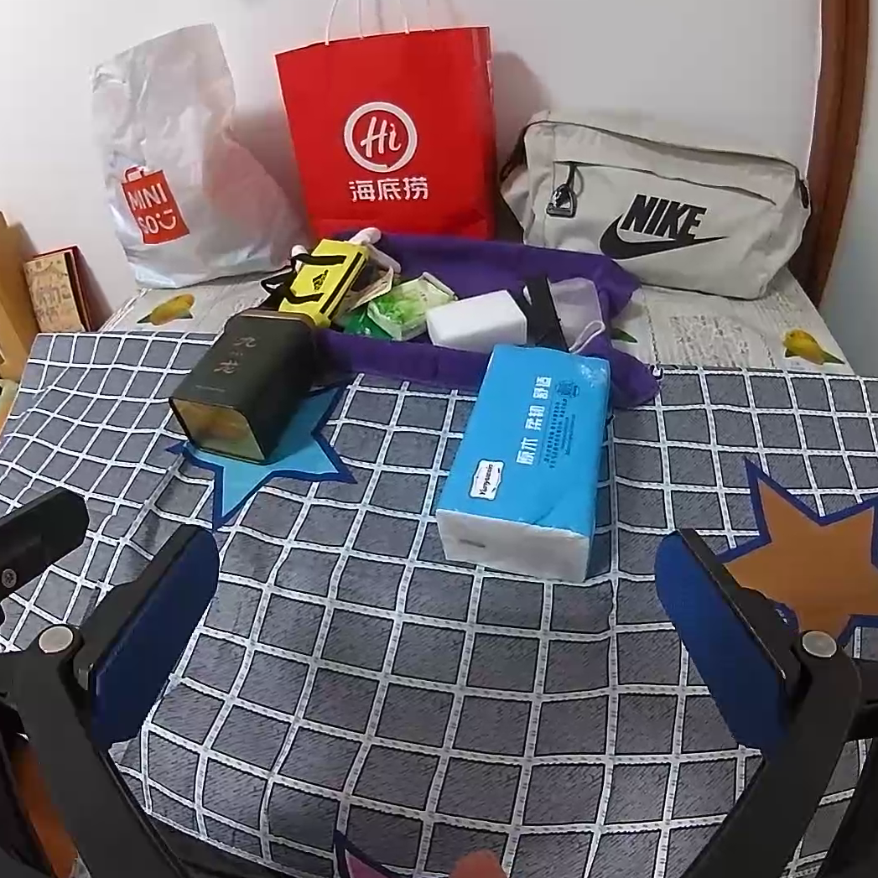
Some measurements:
Q: What would you say the width of the blue tissue pack is?
A: 86 mm
Q: Work out how far the purple cloth at (475,267) is from the blue tissue pack at (517,498).
A: 357 mm
